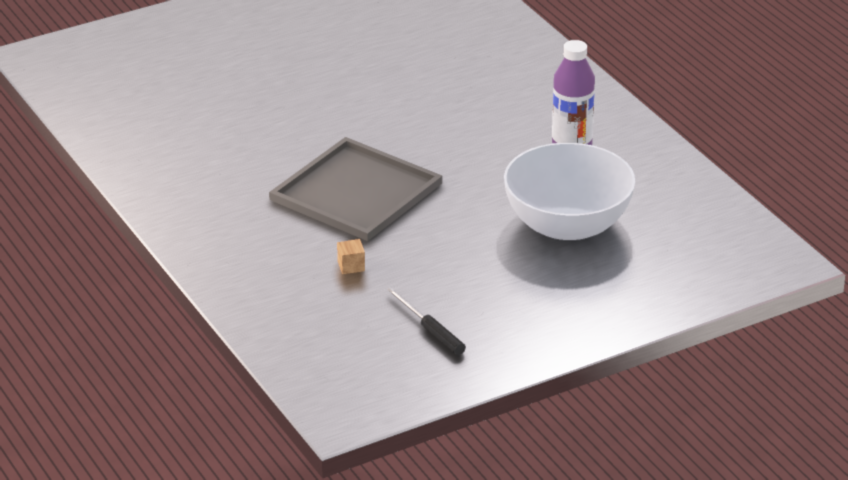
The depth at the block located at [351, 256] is 3.32 m.
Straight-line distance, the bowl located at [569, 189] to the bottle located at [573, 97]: 0.13 m.
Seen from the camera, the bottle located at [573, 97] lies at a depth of 3.50 m.
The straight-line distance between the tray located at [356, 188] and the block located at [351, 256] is 0.19 m.
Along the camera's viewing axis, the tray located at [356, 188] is 3.49 m out.
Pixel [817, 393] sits 4.46 m from the camera.
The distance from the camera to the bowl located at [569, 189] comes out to 3.46 m.
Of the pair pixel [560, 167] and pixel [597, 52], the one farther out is pixel [597, 52].
